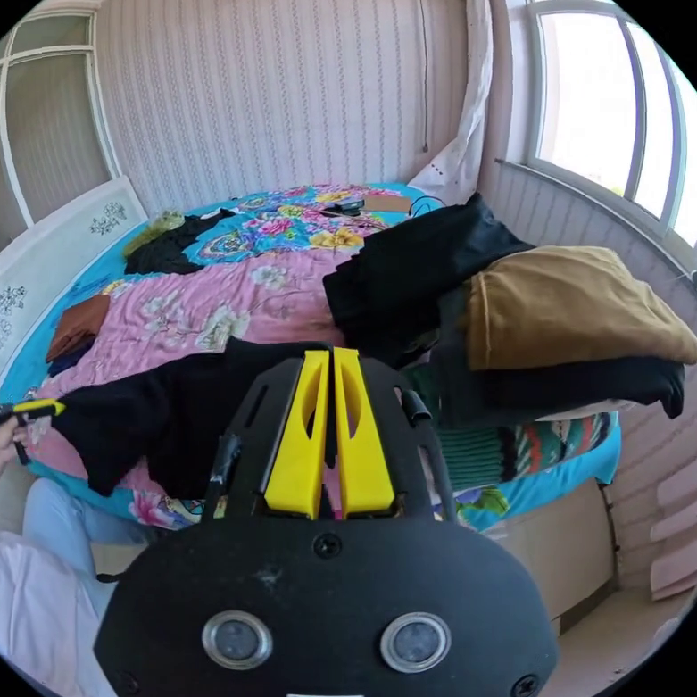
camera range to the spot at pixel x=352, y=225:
1.133 meters
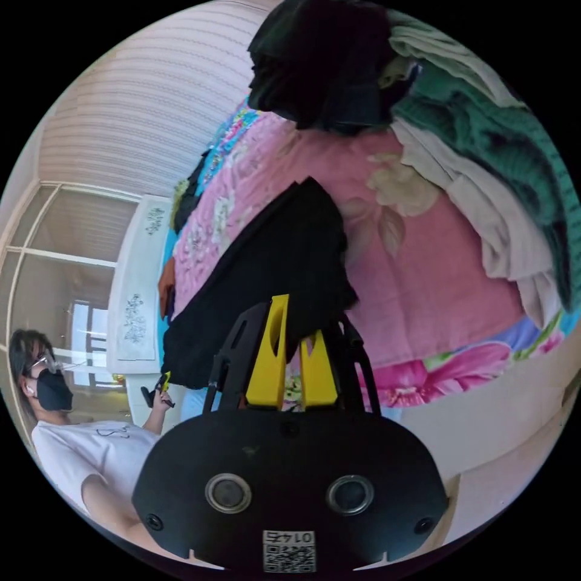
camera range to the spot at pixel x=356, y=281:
0.176 meters
